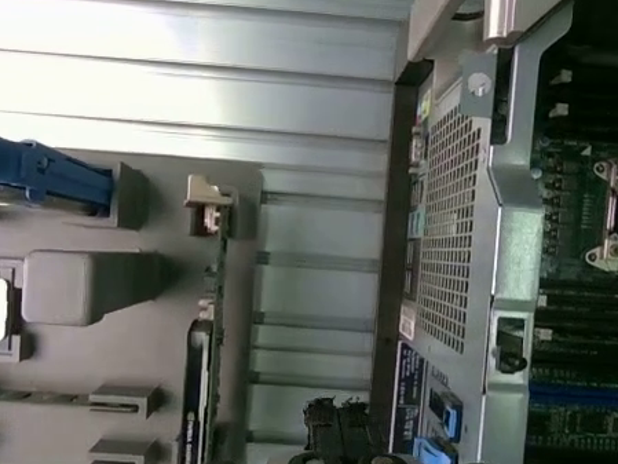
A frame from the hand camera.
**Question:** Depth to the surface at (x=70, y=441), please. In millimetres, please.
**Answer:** 341 mm

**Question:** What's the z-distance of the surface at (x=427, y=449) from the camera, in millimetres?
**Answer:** 224 mm

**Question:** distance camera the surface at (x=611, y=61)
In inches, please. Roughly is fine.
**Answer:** 13 in

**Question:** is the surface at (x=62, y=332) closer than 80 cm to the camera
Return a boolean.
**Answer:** true

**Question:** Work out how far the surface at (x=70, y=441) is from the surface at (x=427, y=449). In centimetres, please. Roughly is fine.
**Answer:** 24 cm

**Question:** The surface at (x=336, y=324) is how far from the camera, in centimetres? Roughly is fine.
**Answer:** 35 cm

